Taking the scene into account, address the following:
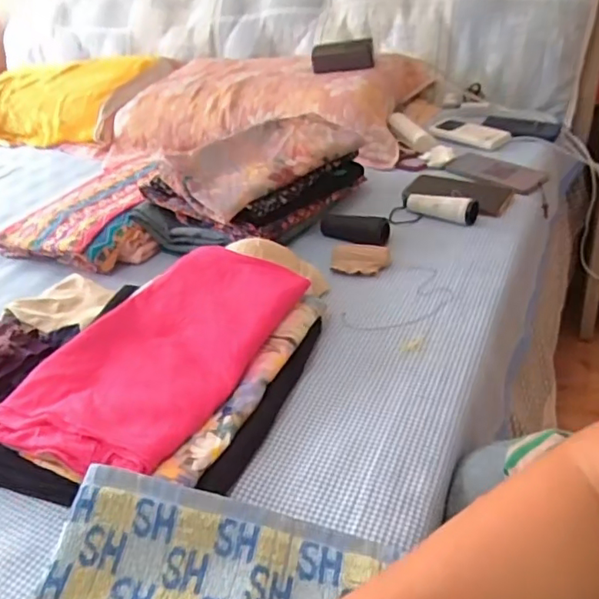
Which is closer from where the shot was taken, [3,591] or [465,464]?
[3,591]

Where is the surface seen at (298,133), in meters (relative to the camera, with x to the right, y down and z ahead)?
(-0.001, -0.271, 0.904)

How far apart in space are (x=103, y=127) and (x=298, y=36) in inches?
21.65

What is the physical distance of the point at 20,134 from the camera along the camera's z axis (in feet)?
4.686

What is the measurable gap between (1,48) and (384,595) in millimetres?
2452

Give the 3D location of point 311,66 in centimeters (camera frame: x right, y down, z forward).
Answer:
(2.5, -50.7, 120.1)

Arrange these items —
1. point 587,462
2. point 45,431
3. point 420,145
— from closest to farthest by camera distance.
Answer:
point 587,462 → point 45,431 → point 420,145

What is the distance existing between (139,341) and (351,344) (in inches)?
9.37

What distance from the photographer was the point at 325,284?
738mm

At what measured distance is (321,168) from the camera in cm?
87.0

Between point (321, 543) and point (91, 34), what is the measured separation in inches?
68.70

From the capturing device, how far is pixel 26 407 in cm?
52.8

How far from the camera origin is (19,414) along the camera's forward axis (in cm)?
52.2

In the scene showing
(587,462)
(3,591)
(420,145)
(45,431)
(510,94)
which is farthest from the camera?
(510,94)

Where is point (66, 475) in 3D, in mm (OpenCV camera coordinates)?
(-206, 155, 493)

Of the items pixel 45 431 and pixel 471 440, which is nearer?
pixel 45 431

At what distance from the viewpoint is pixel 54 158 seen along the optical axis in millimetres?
1295

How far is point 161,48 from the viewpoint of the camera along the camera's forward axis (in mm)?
1620

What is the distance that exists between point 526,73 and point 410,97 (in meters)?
0.242

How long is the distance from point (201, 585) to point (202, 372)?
211 millimetres

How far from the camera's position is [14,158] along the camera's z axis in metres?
1.363

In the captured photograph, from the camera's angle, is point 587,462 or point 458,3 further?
point 458,3

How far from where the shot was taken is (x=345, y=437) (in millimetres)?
540
